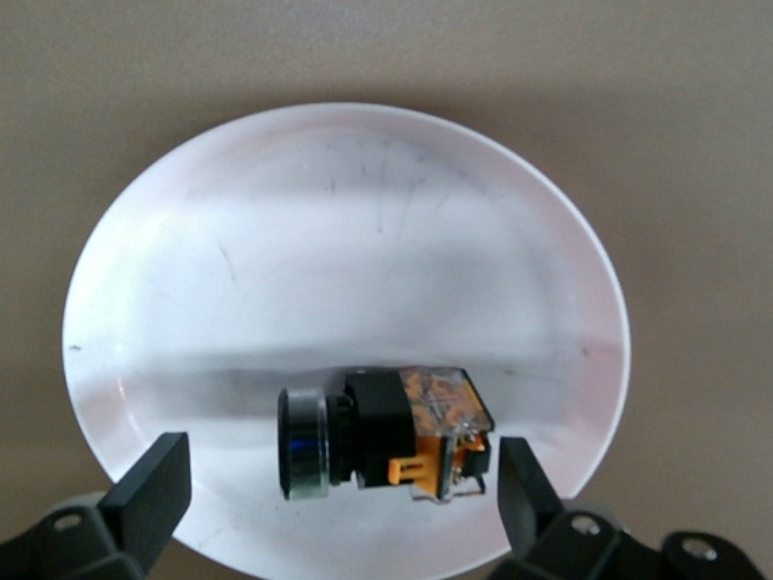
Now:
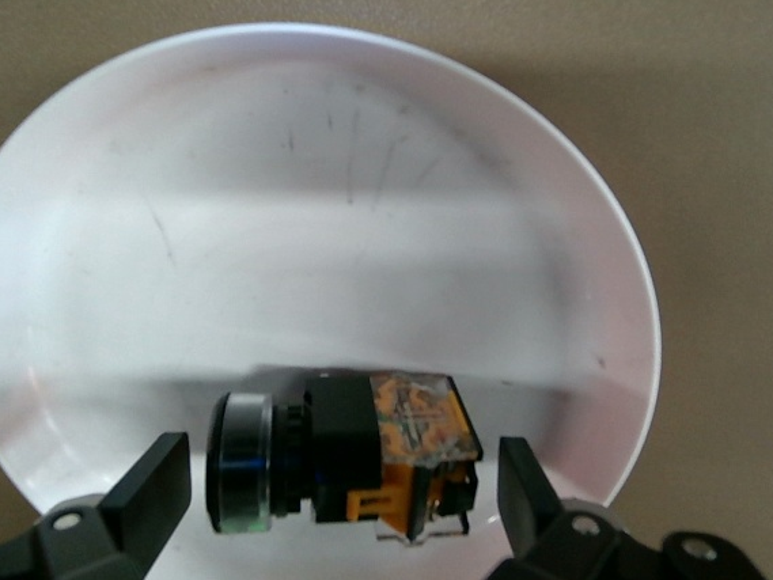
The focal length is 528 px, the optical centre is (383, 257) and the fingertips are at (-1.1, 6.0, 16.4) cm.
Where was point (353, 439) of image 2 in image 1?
[391, 419]
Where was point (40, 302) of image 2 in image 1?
[127, 321]
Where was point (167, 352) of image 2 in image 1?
[229, 357]
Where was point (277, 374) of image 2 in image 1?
[322, 372]
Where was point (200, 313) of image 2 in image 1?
[257, 324]
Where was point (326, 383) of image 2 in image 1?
[364, 378]
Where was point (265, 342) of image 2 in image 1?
[311, 346]
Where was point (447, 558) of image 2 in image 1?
[468, 516]
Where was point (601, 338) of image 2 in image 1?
[582, 333]
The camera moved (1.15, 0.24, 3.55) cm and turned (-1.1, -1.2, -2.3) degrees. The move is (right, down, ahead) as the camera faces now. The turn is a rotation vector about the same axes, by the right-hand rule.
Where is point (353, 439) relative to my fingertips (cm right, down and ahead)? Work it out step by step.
Same point in image 1: (391, 419)
Lens distortion: small
With the camera's turn undone = (391, 419) rotated by (1.1, 1.2, 2.3) degrees = (396, 408)
Disparity in x = 396 − 353 = 43 px
Pixels from centre = 396 − 383 = 13 px
Depth = (focal length × move right − pixels from centre × move ahead) / disparity = (528 × 1.15 − 13 × 3.55) / 43 = (607.2 − 46.15) / 43 = 561.05 / 43 = 13.0 cm
Right of the camera = (x − centre x) × depth / focal length = (353 − 383) × 13.0 / 528 = -0.7 cm
Down from the camera = (y − centre y) × depth / focal length = (439 − 257) × 13.0 / 528 = 4.5 cm
From the fingertips = (right, down, depth) − fingertips = (-0.7, 4.5, 13.0) − (-1.1, 6.0, 16.4) = (0.4, -1.5, -3.4) cm
Would the fingertips close on that exact spot? no
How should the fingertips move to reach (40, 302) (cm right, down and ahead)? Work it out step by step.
Same point in image 1: (127, 321)
Lens distortion: small
With the camera's turn undone = (127, 321) rotated by (1.1, 1.2, 2.3) degrees = (139, 300)
Disparity in x = 139 − 40 = 99 px
Pixels from centre = 139 − 383 = -244 px
Depth = (focal length × move right − pixels from centre × move ahead) / disparity = (528 × 1.15 − (-244) × 3.55) / 99 = (607.2 − (-866.2)) / 99 = 1473.4 / 99 = 14.9 cm
Right of the camera ≈ -9.9 cm
Down from the camera ≈ 1.3 cm
From the fingertips = (right, down, depth) − fingertips = (-9.9, 1.3, 14.9) − (-1.1, 6.0, 16.4) = (-8.8, -4.7, -1.5) cm
Would the fingertips close on that exact spot? no
